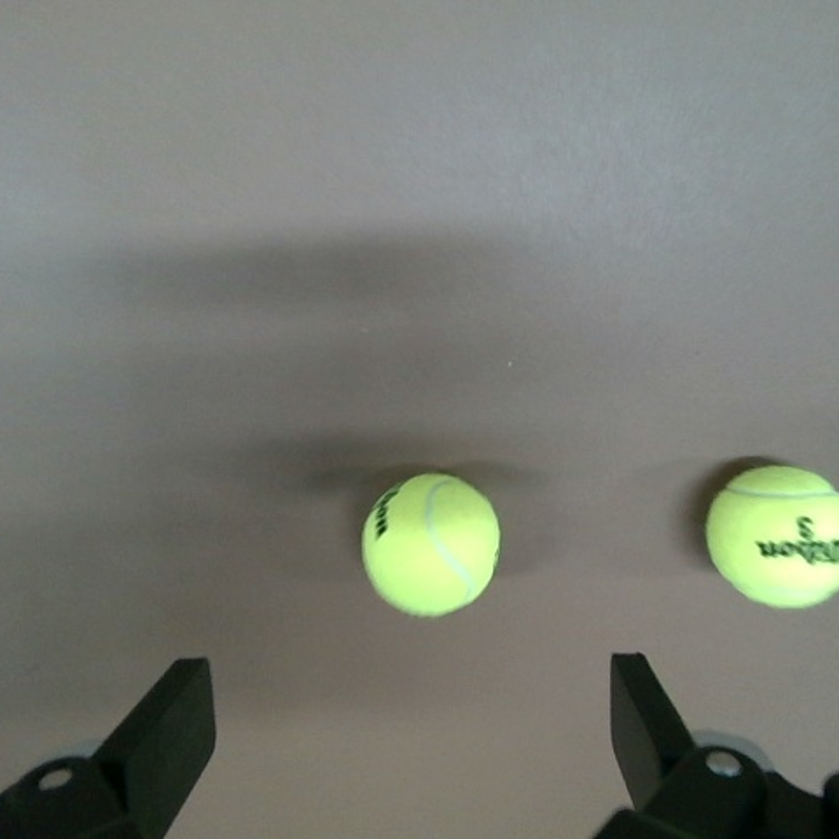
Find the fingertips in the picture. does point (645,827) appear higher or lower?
Lower
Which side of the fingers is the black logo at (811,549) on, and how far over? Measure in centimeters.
Right 17.1 cm
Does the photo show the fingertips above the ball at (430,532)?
No
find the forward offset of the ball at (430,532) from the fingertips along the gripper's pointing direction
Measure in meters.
0.141 m
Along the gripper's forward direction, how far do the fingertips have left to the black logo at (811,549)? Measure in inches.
5.3 in
